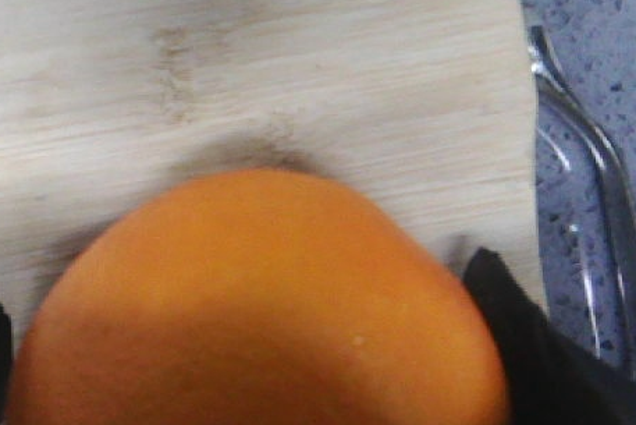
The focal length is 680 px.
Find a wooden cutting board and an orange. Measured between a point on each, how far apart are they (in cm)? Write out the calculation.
Wooden cutting board: pixel (34, 53), depth ≈ 13.2 cm
Orange: pixel (253, 333), depth ≈ 8.1 cm
Difference in the image plane ≈ 6.0 cm
Depth difference = 13.2 - 8.1 = 5.1 cm
Total distance = sqrt(difference in the image plane^2 + depth difference^2) = sqrt(6.0^2 + 5.1^2) = 7.9 cm
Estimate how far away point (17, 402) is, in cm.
9.0
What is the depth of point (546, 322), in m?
0.088
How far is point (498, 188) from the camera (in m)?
0.135
